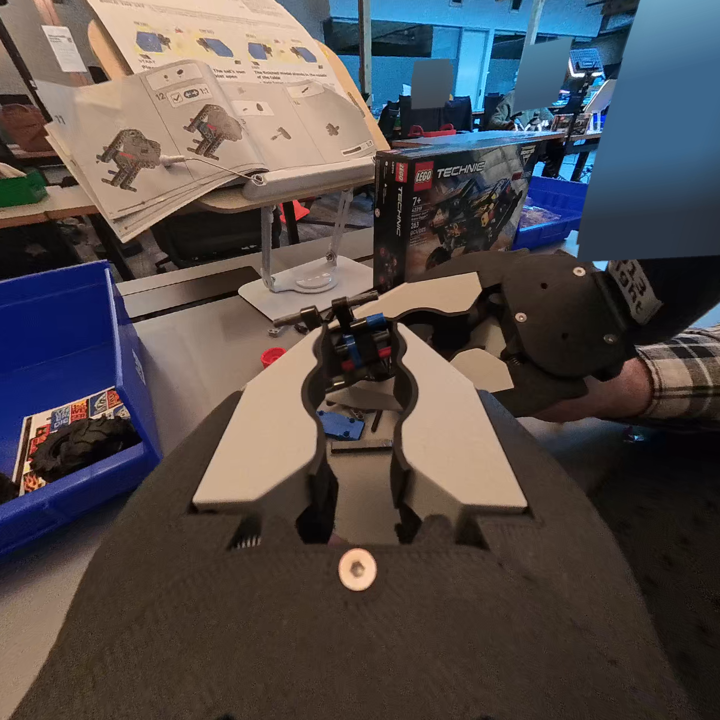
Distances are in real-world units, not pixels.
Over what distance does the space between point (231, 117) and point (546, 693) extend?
45.5 cm

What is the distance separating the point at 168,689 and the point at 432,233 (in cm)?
46.1

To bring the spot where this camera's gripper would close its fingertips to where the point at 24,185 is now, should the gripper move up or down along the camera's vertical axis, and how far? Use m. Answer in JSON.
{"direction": "up", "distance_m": 0.734}

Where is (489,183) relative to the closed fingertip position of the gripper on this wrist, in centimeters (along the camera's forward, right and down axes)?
(28.5, 18.8, -24.0)

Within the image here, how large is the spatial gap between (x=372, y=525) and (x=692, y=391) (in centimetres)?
23.1

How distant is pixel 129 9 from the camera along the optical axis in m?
0.333

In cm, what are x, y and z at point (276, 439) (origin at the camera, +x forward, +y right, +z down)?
(7.7, -2.1, 2.0)

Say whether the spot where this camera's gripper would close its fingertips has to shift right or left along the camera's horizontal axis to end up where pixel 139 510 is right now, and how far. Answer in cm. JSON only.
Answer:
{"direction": "left", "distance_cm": 4.5}

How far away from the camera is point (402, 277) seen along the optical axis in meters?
0.438

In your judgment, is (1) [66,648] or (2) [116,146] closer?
(1) [66,648]

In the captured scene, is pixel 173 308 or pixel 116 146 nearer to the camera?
pixel 116 146

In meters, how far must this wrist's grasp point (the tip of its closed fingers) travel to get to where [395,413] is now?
0.172

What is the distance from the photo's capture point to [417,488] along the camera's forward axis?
68 millimetres

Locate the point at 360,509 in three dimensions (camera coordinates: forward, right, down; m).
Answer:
(0.232, 0.000, 0.115)

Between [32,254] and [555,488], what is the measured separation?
2305 mm

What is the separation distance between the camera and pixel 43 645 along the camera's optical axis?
17.7 centimetres

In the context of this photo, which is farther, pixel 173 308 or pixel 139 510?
pixel 173 308

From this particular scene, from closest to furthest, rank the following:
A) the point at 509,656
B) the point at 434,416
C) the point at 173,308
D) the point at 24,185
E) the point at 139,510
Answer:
1. the point at 509,656
2. the point at 139,510
3. the point at 434,416
4. the point at 173,308
5. the point at 24,185

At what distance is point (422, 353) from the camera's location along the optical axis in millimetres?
111

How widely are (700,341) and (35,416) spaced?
58.0cm

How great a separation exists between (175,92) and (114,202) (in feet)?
0.435

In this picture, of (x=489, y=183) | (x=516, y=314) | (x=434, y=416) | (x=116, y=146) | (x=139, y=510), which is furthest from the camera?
(x=489, y=183)

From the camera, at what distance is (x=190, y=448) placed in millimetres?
75

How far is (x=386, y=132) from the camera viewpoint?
3.197m

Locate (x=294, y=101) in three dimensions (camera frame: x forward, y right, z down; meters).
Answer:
(0.405, -0.088, -0.347)

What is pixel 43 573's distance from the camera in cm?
20.5

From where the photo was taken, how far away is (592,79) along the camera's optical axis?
223.4cm
